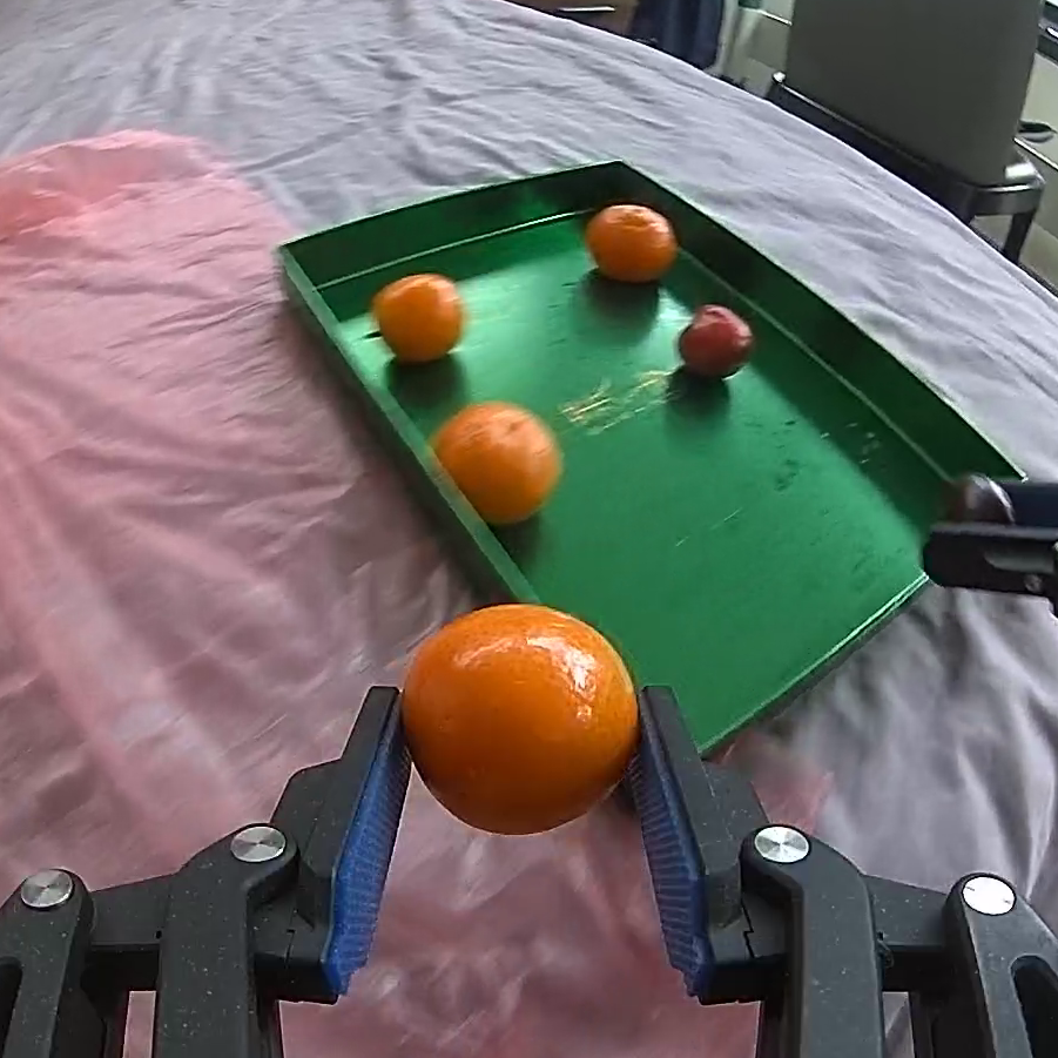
[INFO] width (the smooth orange at pixel column 422, row 309): 1.4 in
[INFO] straight-line distance the apple at pixel column 715, row 345 to the smooth orange at pixel column 422, row 309: 5.1 in
